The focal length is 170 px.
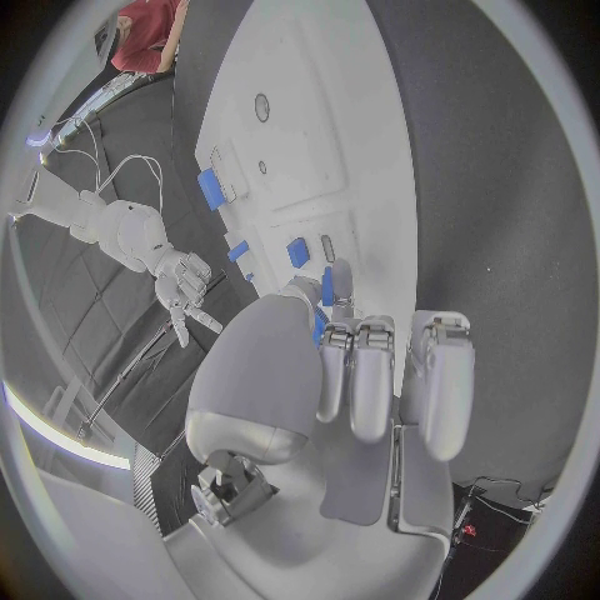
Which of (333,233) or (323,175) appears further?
(333,233)

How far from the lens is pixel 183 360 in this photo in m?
1.016

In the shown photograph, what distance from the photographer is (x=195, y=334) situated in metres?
1.060

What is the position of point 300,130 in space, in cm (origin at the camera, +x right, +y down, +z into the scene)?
(-0.1, -10.0, 10.2)

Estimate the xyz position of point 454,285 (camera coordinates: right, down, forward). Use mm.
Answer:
(107, -9, 92)

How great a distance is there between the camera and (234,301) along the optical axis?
126.4 cm

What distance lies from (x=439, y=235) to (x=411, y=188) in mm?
31

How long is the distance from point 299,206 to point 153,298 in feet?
3.652

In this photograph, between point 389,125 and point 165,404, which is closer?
point 389,125

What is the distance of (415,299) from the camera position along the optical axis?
118 mm

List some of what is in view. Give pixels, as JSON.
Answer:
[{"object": "small blue peg", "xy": [329, 288]}]

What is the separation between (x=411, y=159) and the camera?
7.3cm

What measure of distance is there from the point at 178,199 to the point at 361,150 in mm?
1237

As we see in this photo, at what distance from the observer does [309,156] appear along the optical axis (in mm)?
111

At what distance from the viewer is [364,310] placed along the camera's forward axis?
173 millimetres

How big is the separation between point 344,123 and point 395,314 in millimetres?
129

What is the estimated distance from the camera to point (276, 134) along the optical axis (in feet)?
0.387

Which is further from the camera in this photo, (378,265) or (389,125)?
(378,265)
